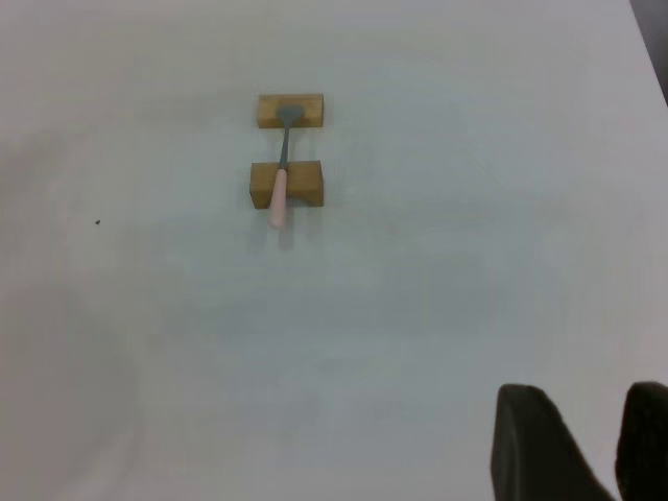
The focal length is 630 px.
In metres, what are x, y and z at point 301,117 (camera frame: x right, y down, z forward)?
(-0.025, -0.126, 0.574)

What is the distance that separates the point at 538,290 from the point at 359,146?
0.198 metres

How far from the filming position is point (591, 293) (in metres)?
0.488

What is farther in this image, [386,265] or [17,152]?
[17,152]

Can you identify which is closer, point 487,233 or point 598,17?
point 487,233

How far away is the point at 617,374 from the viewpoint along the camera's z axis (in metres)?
0.459

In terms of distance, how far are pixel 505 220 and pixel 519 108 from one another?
118 mm

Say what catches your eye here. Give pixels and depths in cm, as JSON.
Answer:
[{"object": "spoon", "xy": [280, 194], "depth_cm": 51.9}]

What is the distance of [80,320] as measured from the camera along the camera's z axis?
0.510 m

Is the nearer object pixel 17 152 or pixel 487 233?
pixel 487 233

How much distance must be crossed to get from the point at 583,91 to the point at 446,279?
0.747 ft

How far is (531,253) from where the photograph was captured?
1.664ft

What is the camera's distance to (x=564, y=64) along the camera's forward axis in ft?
1.940

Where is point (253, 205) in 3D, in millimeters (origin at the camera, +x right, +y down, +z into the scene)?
(-65, -44, 548)

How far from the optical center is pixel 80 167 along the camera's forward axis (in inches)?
22.78

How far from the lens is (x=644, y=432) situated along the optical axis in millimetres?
120

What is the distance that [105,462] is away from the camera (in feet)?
1.499

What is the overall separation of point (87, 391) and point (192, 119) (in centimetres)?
26.2
